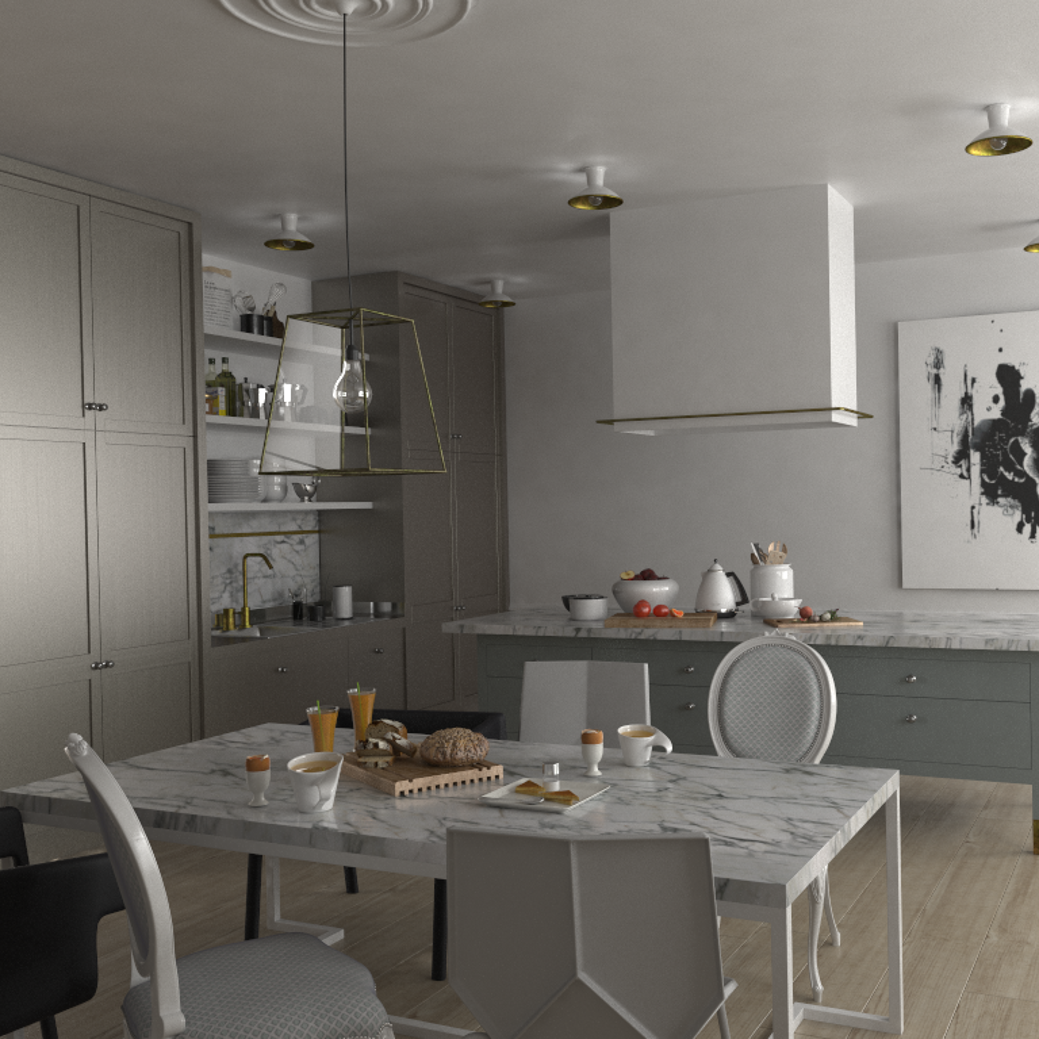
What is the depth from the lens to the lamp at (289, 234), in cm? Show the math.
Edges: (264, 245), (314, 245)
Actual span across the line of sight ≈ 19.8 cm
Span in the image = 314 - 264 = 50 px
Focal length ≈ 1200 px
Distance = focal length · actual span / span in the image = 1200 · 19.8 / 50 = 475.2 cm
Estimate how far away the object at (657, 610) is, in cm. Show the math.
Edges: (633, 606), (682, 617)
Actual span across the line of sight ≈ 19.1 cm
Span in the image = √((682 - 633)² + (617 - 606)²) = 50 px
Distance = focal length · actual span / span in the image = 1200 · 19.1 / 50 = 458.4 cm
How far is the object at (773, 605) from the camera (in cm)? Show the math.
Edges: (750, 603), (801, 603)
Actual span across the line of sight ≈ 20.1 cm
Span in the image = 801 - 750 = 51 px
Distance = focal length · actual span / span in the image = 1200 · 20.1 / 51 = 472.9 cm
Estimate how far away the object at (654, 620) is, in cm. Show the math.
Edges: (604, 620), (716, 620)
Actual span across the line of sight ≈ 43.2 cm
Span in the image = 716 - 604 = 112 px
Distance = focal length · actual span / span in the image = 1200 · 43.2 / 112 = 462.9 cm
